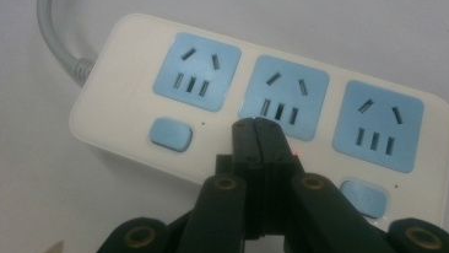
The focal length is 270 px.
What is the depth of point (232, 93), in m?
0.121
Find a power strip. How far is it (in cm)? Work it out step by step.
Pixel: (180, 80)
Opposite edges: (89, 76), (448, 174)
Size in the image = sqrt((448 - 89)^2 + (174 - 76)^2) = 372 px
Actual size ≈ 16.4 cm
Distance from the camera = focal length * actual size / size in the image = 270 * 16.4 / 372 = 11.9 cm
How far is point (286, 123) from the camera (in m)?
0.116
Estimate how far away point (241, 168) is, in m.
0.076
